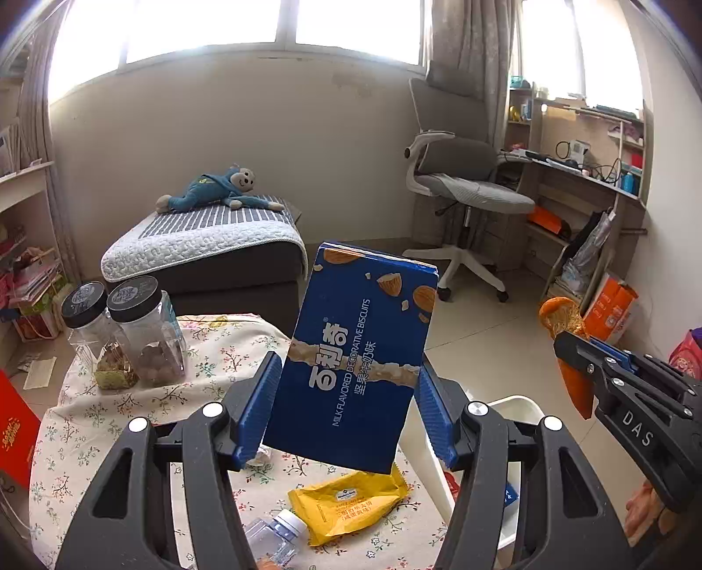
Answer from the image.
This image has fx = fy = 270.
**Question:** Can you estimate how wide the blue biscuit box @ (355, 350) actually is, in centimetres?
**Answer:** roughly 5.2 cm

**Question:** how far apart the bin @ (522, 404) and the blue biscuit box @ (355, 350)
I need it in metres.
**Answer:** roughly 0.421 m

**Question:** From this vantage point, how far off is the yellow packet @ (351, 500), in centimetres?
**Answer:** roughly 23.3 cm

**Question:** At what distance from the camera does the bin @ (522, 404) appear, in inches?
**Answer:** roughly 14.0 in

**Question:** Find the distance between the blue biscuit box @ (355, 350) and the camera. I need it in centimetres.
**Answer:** roughly 10.4 cm

